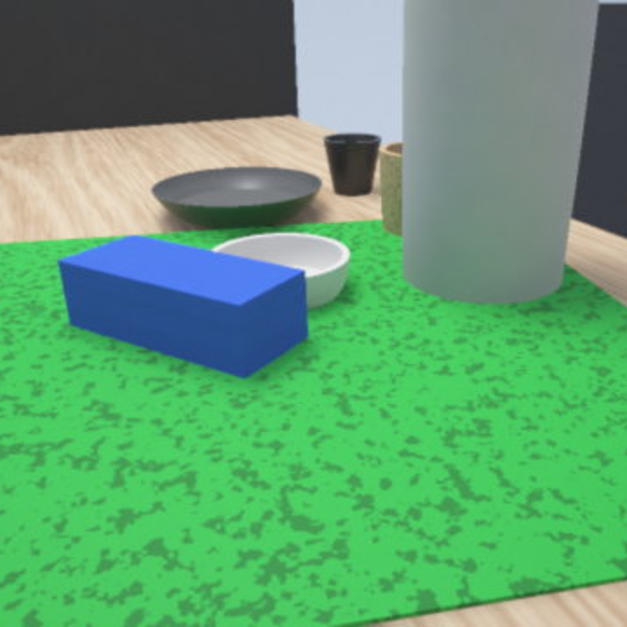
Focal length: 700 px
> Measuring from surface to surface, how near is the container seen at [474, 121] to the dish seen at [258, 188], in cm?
approximately 11 centimetres
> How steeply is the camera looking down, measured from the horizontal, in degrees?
approximately 24°
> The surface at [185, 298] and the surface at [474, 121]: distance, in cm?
approximately 17 centimetres
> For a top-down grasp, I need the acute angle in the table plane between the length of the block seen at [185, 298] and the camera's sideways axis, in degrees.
approximately 34°
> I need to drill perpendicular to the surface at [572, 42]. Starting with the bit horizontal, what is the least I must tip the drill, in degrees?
approximately 0°
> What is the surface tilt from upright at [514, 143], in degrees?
approximately 1°
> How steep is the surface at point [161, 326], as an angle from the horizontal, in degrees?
approximately 90°
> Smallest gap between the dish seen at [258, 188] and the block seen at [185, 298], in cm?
approximately 12 centimetres
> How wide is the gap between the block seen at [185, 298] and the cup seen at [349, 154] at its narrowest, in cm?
approximately 26 centimetres
